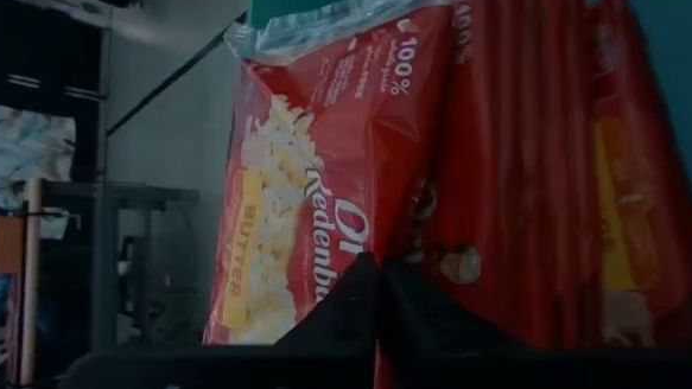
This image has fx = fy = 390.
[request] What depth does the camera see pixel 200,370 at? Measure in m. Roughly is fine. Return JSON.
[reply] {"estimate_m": 0.03}
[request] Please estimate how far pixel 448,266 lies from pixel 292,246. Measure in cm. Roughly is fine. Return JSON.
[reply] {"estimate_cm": 5}
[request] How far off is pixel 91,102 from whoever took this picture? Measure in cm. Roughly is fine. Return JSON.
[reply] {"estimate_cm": 368}
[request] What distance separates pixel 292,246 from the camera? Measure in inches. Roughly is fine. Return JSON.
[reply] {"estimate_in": 5}
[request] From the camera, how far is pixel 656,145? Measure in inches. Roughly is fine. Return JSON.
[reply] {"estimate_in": 4}
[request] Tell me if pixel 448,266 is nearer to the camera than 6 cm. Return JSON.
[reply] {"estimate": false}
